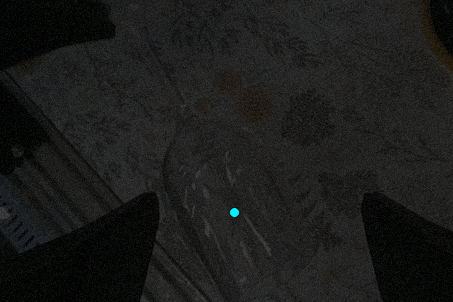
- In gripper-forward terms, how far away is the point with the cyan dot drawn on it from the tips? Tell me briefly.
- 0.017 m along the approach axis.
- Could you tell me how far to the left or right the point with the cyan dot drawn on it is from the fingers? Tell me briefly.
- Roughly 0.013 m left for the point with the cyan dot drawn on it.
